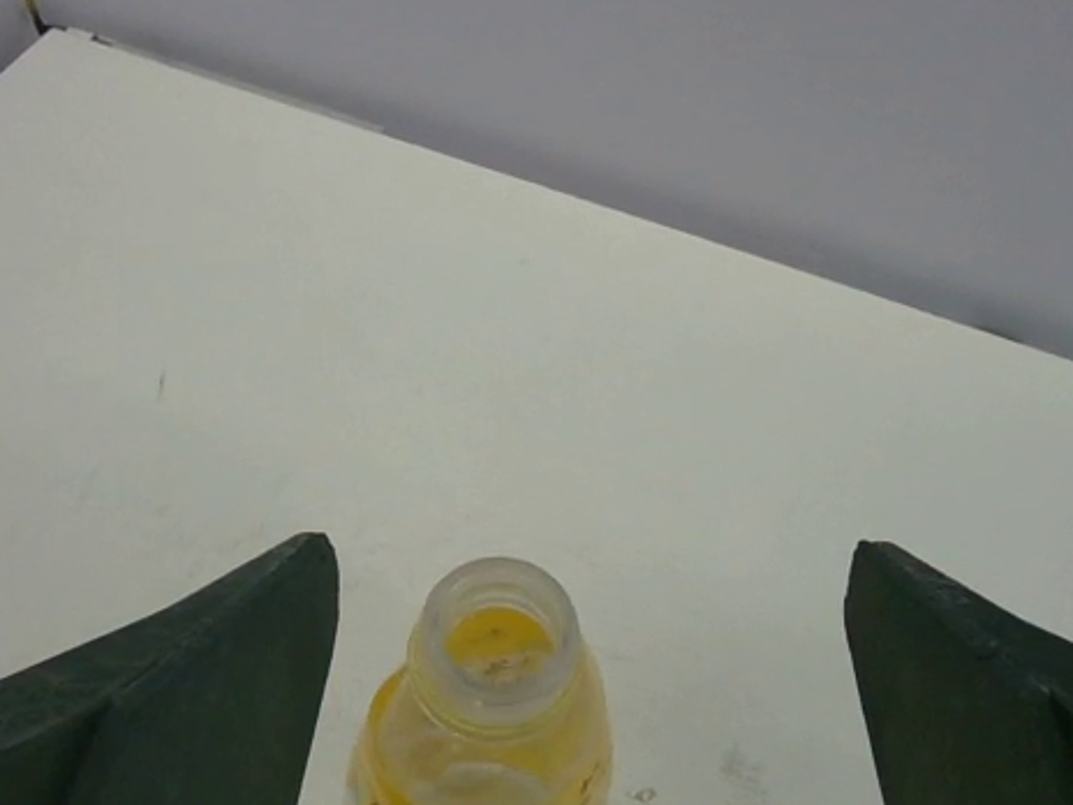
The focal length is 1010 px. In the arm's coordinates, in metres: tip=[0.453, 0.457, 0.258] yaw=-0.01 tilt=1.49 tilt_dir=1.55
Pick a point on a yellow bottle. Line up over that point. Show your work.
Yellow bottle: at (477, 783)
Spot straight below the gripper: (575, 635)
Error right in the picture ≈ -0.017 m
Error up in the picture ≈ -0.016 m
Picture right, in the arm's axes = (cos(yaw), sin(yaw)) = (cos(-0.01), sin(-0.01)) = (1.000, -0.010)
Picture up, in the arm's axes = (-sin(yaw), cos(yaw)) = (0.010, 1.000)
Move = error right × picture right + error up × picture up = -0.017 × (1.000, -0.010) + (-0.016) × (0.010, 1.000) = (-0.017, -0.016) m
New position = tip + move = (0.453, 0.457) + (-0.017, -0.016) = (0.436, 0.441) m
Distance to move = √((-0.017)² + (-0.016)²) = 0.023 m
Lined up already (within 0.02 m)? 0.023 ≥ 0.02, so no
